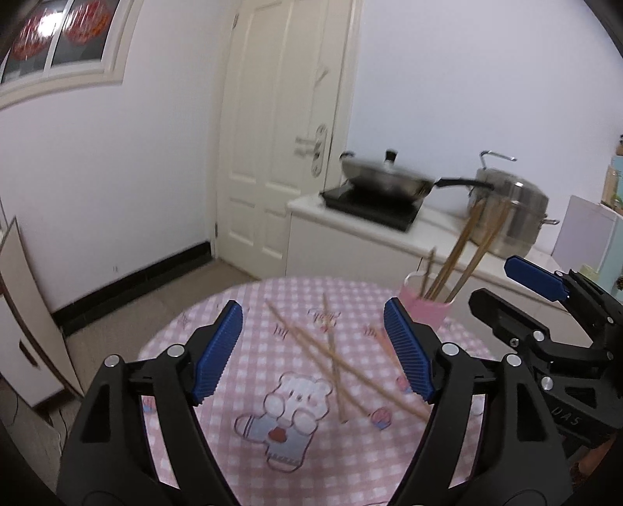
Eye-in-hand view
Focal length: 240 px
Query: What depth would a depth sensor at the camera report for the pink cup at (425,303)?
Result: Approx. 27.4 cm
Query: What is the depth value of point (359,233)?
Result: Approx. 59.9 cm
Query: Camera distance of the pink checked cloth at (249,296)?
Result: Approx. 40.6 cm
